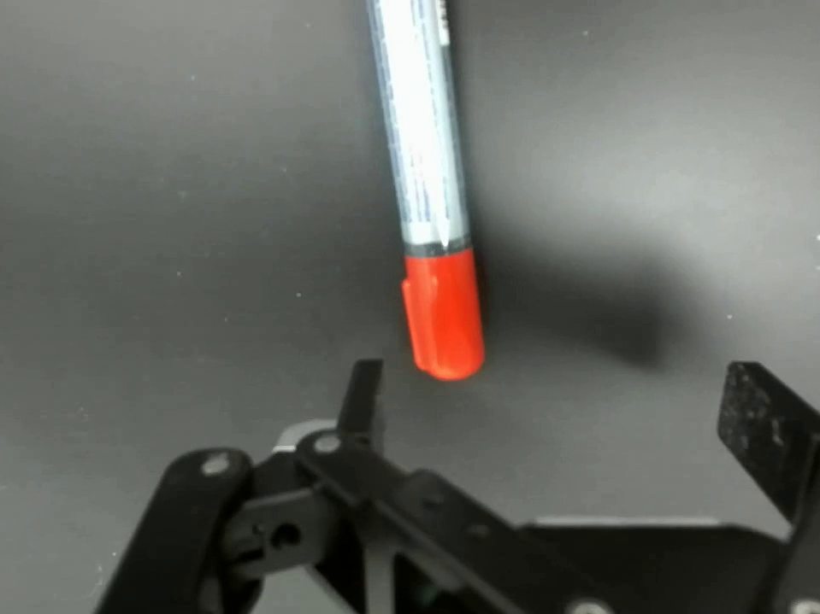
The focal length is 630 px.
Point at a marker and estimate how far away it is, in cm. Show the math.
Position in the image: (439, 299)
Edges: (397, 191), (462, 183)
Size in the image = √((462 − 397)² + (191 − 183)²) = 65 px
Physical size ≈ 1.7 cm
Depth = focal length × physical size ÷ size in the image = 630 × 1.7 ÷ 65 = 16.5 cm
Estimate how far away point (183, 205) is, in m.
0.173
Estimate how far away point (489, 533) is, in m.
0.085
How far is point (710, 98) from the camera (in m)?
0.162
